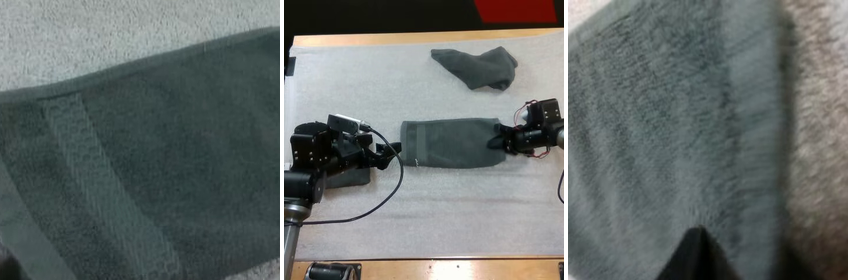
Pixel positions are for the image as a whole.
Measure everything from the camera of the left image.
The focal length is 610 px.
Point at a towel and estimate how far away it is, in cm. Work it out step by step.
Pixel: (190, 174)
Edges: (157, 56), (247, 268)
Size in pixels = √((247 − 157)² + (268 − 56)²) = 230 px
Physical size ≈ 14.6 cm
Distance = focal length × physical size ÷ size in pixels = 610 × 14.6 ÷ 230 = 38.7 cm
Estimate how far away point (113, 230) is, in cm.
33.0
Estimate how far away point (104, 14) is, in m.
0.414
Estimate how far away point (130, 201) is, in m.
0.342
